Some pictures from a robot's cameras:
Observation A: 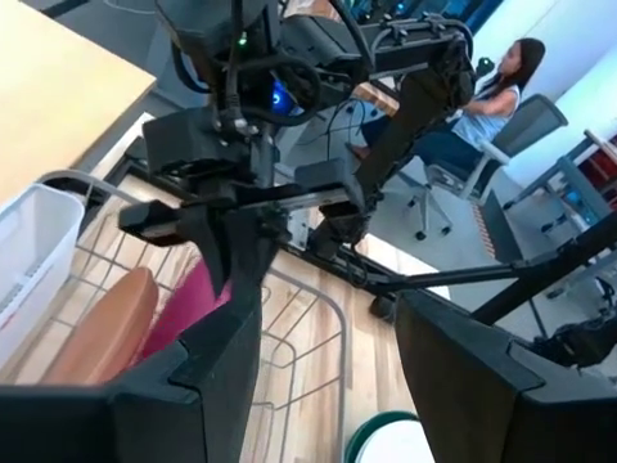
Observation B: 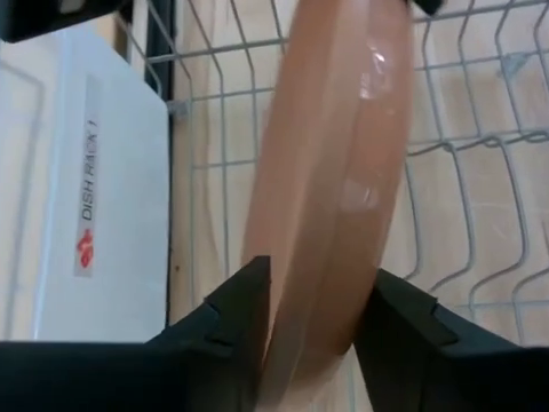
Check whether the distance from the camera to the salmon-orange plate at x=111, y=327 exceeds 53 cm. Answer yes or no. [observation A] No.
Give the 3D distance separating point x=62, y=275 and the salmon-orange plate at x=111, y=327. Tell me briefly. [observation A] Straight-line distance, point x=62, y=275 to the salmon-orange plate at x=111, y=327: 13.8 cm.
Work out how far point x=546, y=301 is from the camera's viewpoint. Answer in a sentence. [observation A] Point x=546, y=301 lies at roughly 318.8 cm from the camera.
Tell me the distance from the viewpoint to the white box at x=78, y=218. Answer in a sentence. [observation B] The distance between the lens and the white box at x=78, y=218 is 16.5 cm.
